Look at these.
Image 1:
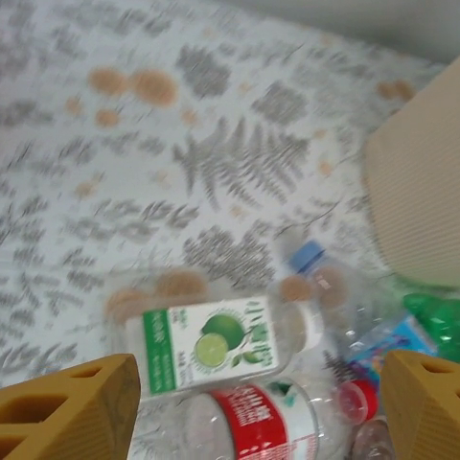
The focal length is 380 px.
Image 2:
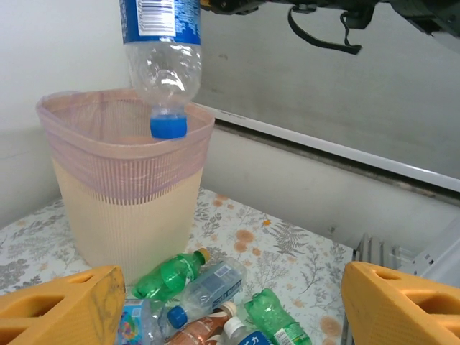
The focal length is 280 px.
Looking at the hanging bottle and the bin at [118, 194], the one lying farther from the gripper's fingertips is the bin.
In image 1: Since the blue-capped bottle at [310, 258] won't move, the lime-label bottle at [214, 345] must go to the right in the image to meet it.
